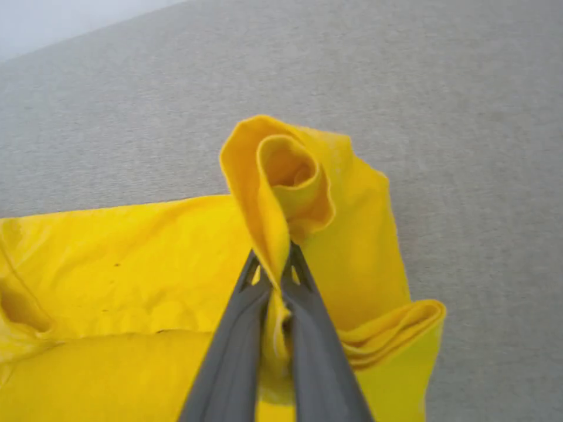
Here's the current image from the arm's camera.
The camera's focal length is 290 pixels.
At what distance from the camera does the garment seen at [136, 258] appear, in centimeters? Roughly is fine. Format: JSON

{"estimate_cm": 18}

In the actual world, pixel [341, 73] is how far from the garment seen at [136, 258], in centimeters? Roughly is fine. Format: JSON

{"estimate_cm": 20}

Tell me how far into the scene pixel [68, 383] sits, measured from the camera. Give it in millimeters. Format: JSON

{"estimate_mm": 167}

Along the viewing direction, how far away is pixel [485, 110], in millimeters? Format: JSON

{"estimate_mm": 190}

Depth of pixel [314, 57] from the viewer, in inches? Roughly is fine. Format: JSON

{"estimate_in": 9}

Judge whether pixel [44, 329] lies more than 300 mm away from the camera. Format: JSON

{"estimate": false}

